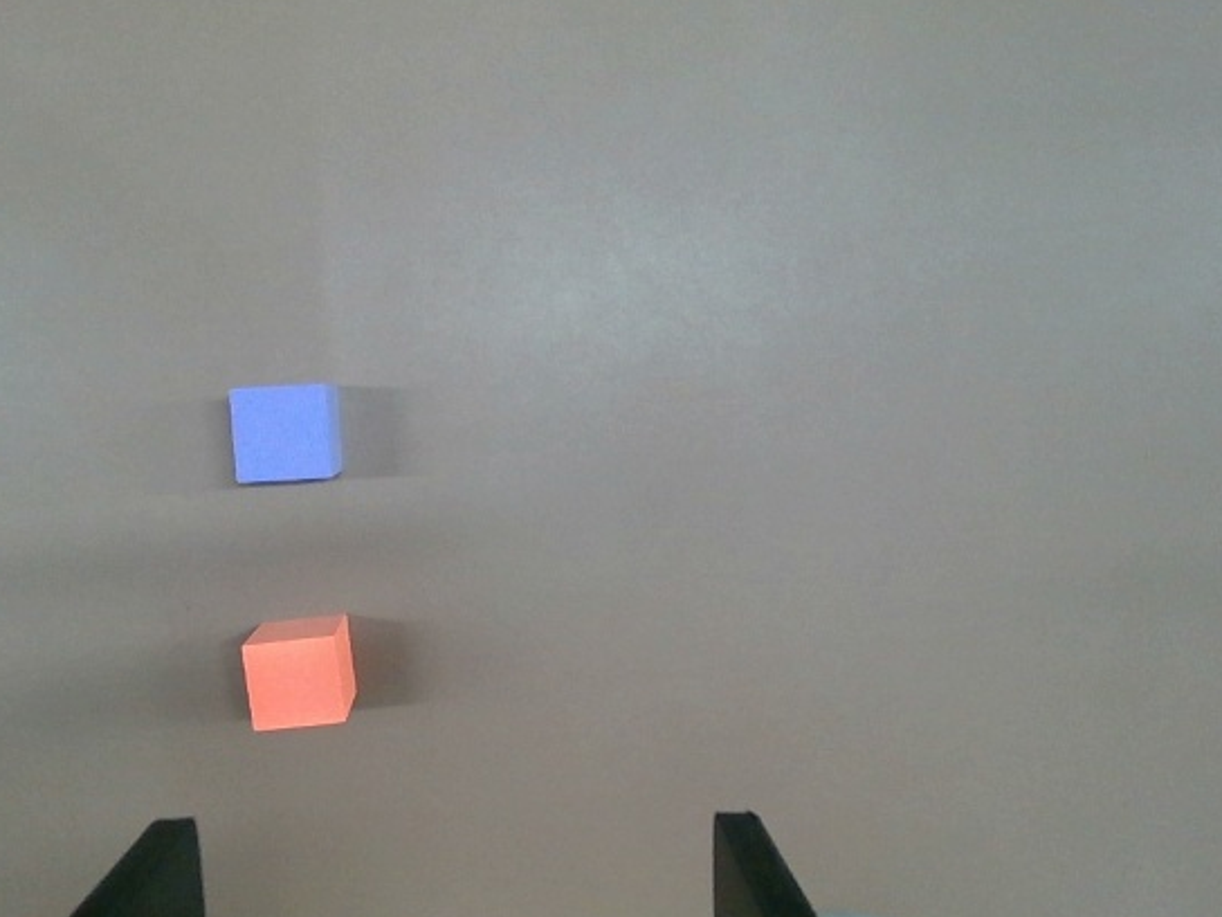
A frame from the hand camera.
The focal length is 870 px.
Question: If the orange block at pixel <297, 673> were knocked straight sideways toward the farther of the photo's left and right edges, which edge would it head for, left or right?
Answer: Right

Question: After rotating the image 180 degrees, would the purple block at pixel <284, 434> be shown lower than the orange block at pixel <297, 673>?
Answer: Yes

